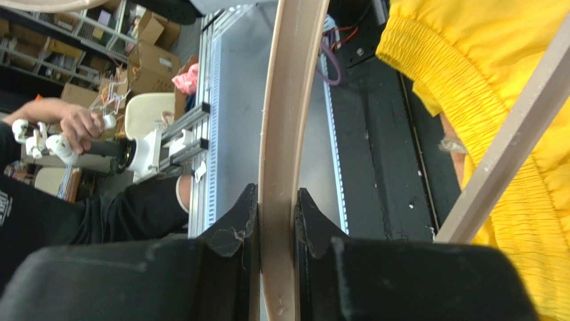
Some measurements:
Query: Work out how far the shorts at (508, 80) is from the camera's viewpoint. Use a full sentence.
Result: As far as I can tell, the shorts at (508, 80) are 283 millimetres from the camera.
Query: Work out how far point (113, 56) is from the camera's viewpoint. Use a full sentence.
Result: As far as I can tell, point (113, 56) is 3639 millimetres from the camera.
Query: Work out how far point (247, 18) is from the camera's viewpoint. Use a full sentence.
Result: As far as I can tell, point (247, 18) is 779 millimetres from the camera.
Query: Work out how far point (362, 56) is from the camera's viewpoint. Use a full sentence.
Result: As far as I can tell, point (362, 56) is 473 millimetres from the camera.
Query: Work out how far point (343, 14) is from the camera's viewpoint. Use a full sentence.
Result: As far as I can tell, point (343, 14) is 475 millimetres from the camera.
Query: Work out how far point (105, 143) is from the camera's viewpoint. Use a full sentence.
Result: As far as I can tell, point (105, 143) is 838 millimetres from the camera.
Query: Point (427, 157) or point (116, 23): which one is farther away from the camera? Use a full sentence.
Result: Ranking point (427, 157) and point (116, 23) by depth, the farther comes out as point (116, 23).
